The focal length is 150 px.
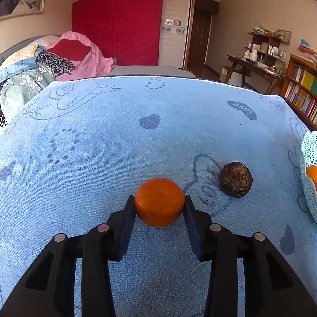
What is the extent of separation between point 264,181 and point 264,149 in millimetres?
69

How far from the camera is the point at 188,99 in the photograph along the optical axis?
27.9cm

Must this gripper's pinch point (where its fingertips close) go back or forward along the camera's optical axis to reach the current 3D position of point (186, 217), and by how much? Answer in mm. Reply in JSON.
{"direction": "back", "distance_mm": 28}

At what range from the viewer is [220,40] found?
2.912 meters

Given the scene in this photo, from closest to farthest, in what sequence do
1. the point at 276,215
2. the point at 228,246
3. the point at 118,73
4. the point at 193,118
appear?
the point at 228,246
the point at 276,215
the point at 193,118
the point at 118,73

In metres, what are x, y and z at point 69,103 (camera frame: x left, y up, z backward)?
(0.173, 0.109, -0.243)

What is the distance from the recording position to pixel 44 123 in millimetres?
200

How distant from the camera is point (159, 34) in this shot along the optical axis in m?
2.108

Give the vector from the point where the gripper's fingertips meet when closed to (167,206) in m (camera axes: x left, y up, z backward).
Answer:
(-0.006, 0.004, 0.030)

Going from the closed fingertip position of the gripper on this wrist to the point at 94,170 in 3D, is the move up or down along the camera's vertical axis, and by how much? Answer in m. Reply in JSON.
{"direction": "up", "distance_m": 0.025}

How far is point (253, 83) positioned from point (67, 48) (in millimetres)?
2755

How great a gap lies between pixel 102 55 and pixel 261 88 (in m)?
2.437

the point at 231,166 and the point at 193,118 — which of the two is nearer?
the point at 231,166

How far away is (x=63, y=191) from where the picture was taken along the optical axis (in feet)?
0.431

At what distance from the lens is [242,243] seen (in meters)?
0.064

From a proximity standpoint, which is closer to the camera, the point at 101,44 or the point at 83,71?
the point at 83,71

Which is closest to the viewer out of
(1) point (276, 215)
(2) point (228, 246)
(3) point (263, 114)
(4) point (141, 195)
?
(2) point (228, 246)

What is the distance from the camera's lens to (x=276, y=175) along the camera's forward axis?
0.168 m

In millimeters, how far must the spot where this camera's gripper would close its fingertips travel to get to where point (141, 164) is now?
50

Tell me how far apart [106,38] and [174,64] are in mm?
1525

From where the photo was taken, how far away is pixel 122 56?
2298mm

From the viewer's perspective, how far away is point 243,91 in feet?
1.220

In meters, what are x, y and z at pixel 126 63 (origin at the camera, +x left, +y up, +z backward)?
(0.601, 1.807, -2.401)

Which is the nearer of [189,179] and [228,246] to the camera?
[228,246]

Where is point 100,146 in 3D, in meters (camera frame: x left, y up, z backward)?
(0.072, 0.015, -0.176)

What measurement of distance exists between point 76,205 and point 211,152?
0.556 feet

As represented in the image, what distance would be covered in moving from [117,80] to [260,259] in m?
0.407
